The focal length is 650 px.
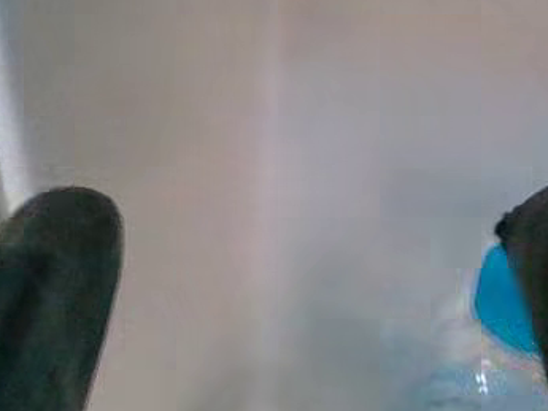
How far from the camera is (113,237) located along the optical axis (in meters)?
0.09

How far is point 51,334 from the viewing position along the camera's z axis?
0.07 meters

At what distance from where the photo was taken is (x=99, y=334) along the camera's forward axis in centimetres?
8.5

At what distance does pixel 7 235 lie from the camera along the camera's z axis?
3.09 inches

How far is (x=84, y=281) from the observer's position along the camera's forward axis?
78mm

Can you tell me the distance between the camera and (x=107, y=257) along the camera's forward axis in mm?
87

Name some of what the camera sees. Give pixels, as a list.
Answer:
- blue cap (504, 302)

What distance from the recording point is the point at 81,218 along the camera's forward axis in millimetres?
84

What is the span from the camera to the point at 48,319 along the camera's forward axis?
6.8 centimetres
